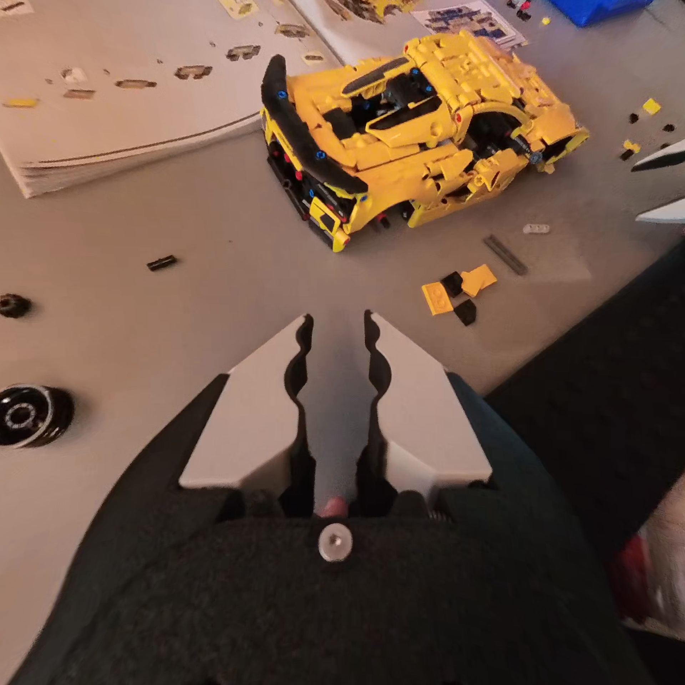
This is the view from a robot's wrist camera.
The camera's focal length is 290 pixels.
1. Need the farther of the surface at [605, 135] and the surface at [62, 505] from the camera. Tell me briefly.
The surface at [605, 135], I'd say.
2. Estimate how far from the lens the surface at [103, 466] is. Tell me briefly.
About 0.147 meters.
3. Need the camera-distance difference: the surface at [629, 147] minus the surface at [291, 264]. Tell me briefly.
0.111 meters behind.
